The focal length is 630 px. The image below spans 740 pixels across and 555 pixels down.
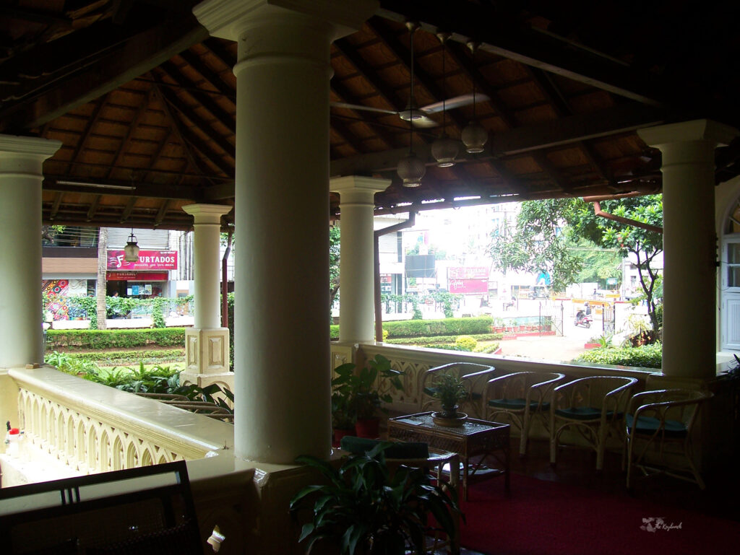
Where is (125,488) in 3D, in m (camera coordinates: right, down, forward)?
(-0.87, 0.75, 2.25)

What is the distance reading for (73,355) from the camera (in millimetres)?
16703

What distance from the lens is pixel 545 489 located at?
4836 millimetres

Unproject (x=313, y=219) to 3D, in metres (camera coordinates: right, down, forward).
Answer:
(-0.26, -0.27, 2.92)

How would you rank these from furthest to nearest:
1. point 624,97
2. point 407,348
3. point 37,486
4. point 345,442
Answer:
point 407,348, point 624,97, point 345,442, point 37,486

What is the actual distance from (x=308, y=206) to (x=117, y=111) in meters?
6.68

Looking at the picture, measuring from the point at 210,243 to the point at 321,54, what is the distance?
7.67 m

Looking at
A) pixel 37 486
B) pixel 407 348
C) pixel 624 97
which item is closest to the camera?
pixel 37 486

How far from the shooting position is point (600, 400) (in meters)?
5.88

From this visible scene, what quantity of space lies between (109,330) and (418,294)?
13067 millimetres

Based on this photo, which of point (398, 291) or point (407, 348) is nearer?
point (407, 348)

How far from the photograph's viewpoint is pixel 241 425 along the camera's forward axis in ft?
9.58

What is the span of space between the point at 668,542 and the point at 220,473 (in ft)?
9.31

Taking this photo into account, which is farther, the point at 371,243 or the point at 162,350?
the point at 162,350

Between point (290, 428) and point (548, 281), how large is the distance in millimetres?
19188

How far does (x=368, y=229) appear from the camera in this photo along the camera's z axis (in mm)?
7930

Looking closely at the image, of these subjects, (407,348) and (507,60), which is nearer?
(507,60)

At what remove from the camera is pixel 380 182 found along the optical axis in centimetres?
797

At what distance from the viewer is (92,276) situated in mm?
21281

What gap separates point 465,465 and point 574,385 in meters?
1.84

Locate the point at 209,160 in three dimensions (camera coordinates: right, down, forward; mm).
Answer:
(-2475, -1802, 9695)

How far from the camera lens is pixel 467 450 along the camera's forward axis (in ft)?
14.8

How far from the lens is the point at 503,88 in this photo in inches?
251
